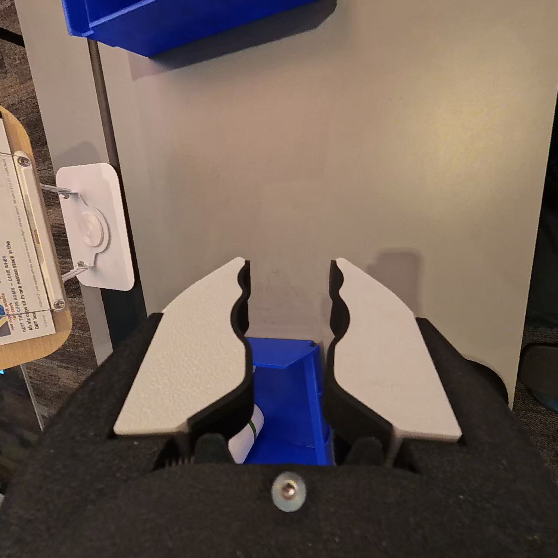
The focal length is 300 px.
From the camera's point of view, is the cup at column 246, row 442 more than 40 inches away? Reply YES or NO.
NO.
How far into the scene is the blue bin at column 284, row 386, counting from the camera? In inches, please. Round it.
19 inches.
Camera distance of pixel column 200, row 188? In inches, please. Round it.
18 inches.
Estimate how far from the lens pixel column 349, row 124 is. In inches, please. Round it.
14 inches.
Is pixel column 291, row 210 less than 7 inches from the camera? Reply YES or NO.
NO.
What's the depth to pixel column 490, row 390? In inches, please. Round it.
3 inches.
